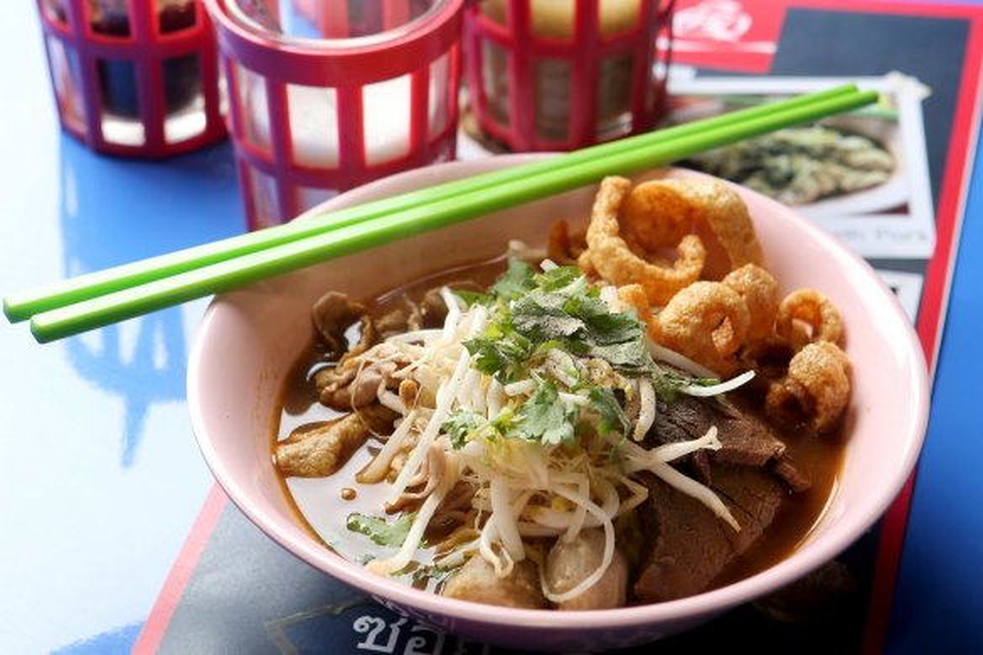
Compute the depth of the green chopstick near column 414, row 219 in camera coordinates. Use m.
Roughly 0.530 m
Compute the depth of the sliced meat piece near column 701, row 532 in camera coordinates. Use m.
Roughly 0.468 m
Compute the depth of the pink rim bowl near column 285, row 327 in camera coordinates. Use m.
Roughly 0.525 m
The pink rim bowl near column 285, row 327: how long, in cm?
Roughly 18.1 cm
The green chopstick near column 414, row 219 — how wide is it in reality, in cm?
Roughly 0.7 cm
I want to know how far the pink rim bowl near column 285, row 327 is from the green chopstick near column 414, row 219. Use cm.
Roughly 4.4 cm
